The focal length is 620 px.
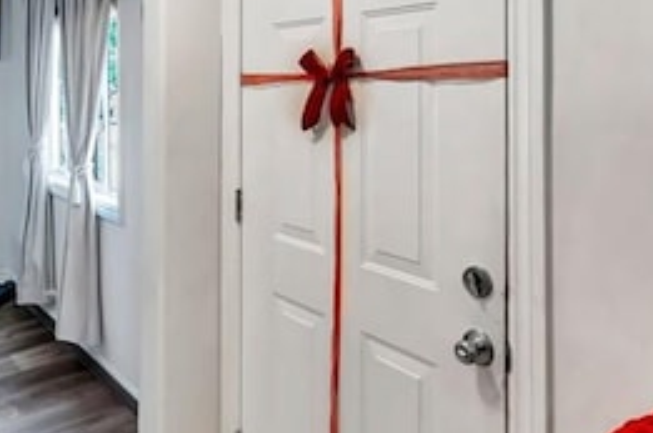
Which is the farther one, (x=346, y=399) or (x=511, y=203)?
(x=346, y=399)

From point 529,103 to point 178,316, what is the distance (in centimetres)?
129

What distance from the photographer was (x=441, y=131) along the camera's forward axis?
145 centimetres

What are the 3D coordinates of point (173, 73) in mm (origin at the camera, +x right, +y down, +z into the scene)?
(-498, -462, 1892)

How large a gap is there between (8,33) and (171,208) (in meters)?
2.86

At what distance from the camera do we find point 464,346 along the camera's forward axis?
55.5 inches

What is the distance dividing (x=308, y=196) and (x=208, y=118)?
48cm

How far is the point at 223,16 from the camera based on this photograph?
194 centimetres

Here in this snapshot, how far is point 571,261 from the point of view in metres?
1.26

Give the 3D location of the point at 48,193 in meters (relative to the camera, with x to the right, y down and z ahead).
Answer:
(-1.71, -0.14, 3.55)

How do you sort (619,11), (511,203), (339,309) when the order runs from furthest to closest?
(339,309)
(511,203)
(619,11)

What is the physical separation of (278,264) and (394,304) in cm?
45

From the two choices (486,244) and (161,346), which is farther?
(161,346)

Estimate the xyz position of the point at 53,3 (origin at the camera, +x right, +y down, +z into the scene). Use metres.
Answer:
(-1.60, -1.25, 3.29)

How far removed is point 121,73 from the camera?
2.72 m

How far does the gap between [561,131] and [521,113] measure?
82 mm

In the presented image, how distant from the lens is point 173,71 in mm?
1891

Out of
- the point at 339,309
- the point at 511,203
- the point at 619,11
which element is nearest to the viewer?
the point at 619,11

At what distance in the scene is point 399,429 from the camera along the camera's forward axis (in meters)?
1.62

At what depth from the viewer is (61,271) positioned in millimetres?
3243

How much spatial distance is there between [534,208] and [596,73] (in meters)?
0.27

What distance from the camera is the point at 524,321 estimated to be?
4.37ft

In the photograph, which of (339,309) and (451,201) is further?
(339,309)
